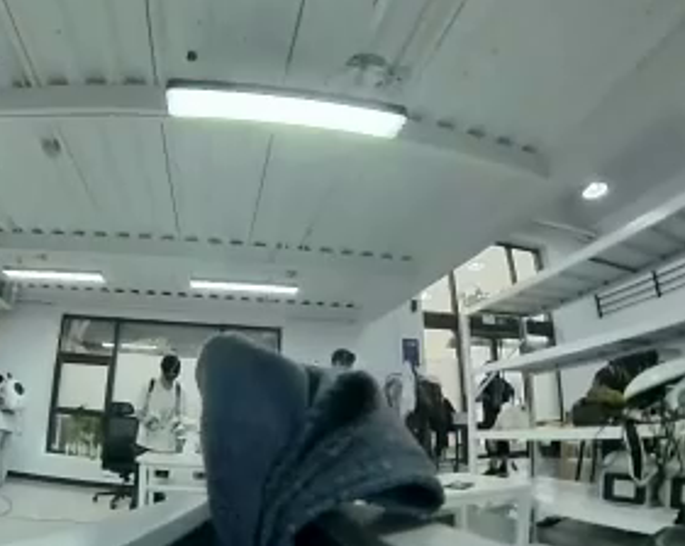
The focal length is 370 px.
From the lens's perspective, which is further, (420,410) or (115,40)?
(420,410)

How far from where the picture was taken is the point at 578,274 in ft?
6.639

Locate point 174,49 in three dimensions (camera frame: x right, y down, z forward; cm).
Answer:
(-82.6, -121.4, 168.4)

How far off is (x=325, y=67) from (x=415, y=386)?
488.0 centimetres

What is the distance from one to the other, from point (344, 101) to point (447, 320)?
581.2cm

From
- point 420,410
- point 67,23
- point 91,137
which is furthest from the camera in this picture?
point 420,410

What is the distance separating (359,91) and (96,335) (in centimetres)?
473.0

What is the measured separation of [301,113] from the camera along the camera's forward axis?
1766mm

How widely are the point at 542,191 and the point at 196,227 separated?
3065 millimetres

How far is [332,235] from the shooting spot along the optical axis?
3.786 meters

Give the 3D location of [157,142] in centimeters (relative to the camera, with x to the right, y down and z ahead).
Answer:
(-125.0, -95.1, 231.0)

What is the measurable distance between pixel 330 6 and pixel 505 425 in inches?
102.04

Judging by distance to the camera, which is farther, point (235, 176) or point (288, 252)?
point (288, 252)

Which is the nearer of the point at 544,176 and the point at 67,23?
the point at 67,23

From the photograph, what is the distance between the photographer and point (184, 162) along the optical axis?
2547mm

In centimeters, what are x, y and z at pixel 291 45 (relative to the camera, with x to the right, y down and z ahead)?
(-22.1, -119.6, 178.9)

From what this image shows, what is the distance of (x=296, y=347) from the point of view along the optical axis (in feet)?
17.539

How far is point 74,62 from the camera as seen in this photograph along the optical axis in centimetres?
157.5

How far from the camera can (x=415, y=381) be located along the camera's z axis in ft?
18.780

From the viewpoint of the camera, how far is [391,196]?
3173 mm

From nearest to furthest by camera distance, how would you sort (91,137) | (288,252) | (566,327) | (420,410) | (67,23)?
(67,23) < (91,137) < (288,252) < (420,410) < (566,327)

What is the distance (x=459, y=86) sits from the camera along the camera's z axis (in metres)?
2.118

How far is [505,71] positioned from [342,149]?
115.3 cm
